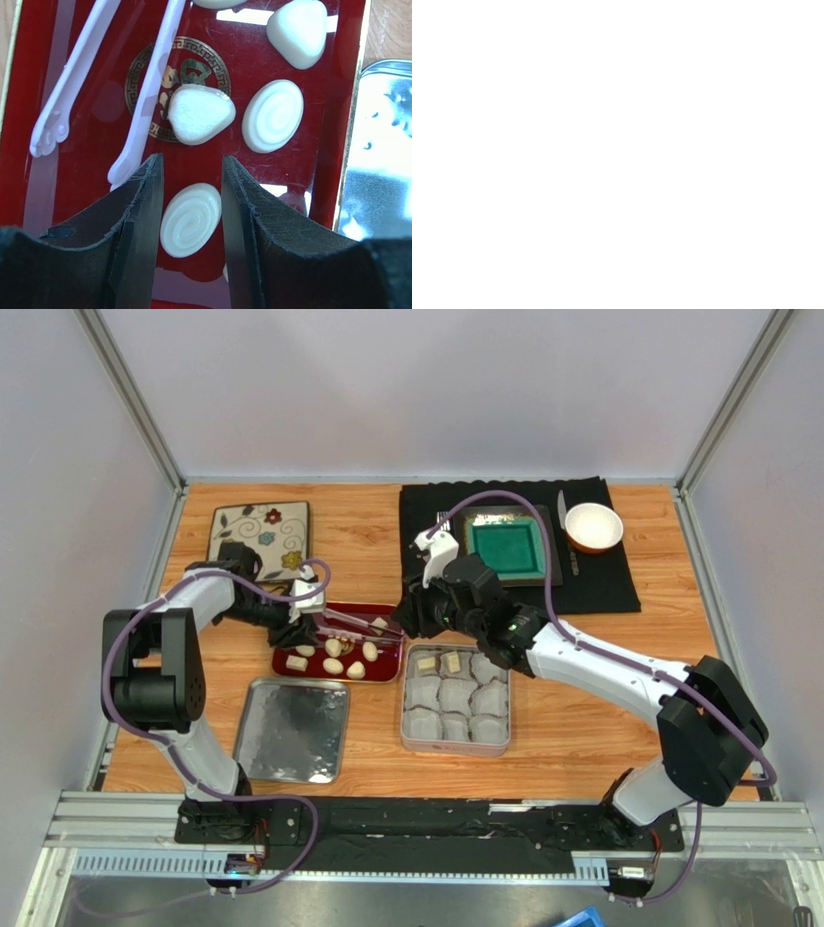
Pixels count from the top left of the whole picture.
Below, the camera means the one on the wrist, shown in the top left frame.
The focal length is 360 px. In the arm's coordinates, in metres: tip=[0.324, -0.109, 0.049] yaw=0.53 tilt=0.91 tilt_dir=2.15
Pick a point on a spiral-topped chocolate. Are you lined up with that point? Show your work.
Spiral-topped chocolate: at (191, 218)
Where the gripper would land, going straight down: (198, 160)
Gap right in the image ≈ -0.003 m
Gap up in the image ≈ -0.026 m
Image right, in the arm's axes = (cos(yaw), sin(yaw)) = (cos(0.53), sin(0.53)) = (0.863, 0.506)
Image up, in the arm's axes = (-sin(yaw), cos(yaw)) = (-0.506, 0.863)
Move = gap right × image right + gap up × image up = -0.003 × (0.863, 0.506) + (-0.026) × (-0.506, 0.863) = (0.011, -0.024) m
Target = tip + move = (0.324, -0.109) + (0.011, -0.024) = (0.335, -0.133) m
Length of the move = √(0.011² + (-0.024)²) = 0.026 m
Lined up (within 0.02 m)? 0.026 ≥ 0.02, so no
